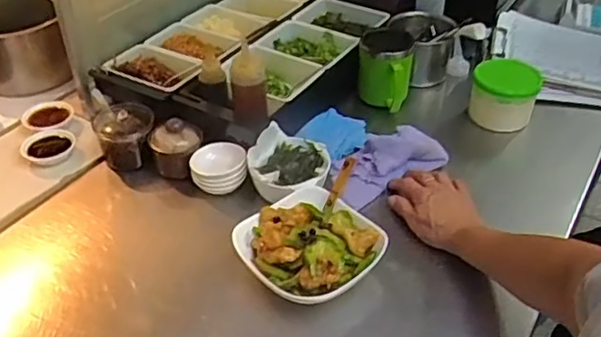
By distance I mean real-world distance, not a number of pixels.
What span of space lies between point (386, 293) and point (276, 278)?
0.130 metres

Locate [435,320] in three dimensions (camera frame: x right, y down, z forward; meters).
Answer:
(0.148, 0.167, 0.668)

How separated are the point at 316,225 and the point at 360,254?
61 millimetres

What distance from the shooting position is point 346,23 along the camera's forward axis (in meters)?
1.072

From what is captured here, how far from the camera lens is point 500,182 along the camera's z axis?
87.7 centimetres

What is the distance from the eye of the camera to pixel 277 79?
0.957m

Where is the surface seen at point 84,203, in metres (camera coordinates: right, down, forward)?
(-0.289, 0.047, 0.818)

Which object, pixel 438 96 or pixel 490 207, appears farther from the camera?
pixel 438 96

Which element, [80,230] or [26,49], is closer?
[80,230]

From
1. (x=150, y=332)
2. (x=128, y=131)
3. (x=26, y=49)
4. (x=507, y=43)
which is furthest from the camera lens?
(x=507, y=43)

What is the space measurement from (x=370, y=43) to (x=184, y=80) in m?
0.292

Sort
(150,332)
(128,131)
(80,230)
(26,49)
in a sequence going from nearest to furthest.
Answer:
(150,332), (80,230), (128,131), (26,49)

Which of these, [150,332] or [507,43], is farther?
[507,43]

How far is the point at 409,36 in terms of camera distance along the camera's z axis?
39.17 inches

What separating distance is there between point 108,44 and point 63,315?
435mm

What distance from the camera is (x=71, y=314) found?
0.666 meters

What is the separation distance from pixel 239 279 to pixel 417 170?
0.289 metres

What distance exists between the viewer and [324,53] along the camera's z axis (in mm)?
958

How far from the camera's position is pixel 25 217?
77.6 cm

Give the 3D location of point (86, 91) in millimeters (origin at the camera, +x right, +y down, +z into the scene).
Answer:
(-329, -118, 937)

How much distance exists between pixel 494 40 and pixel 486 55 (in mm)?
32

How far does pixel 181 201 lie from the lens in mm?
819

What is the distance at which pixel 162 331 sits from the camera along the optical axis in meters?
0.652
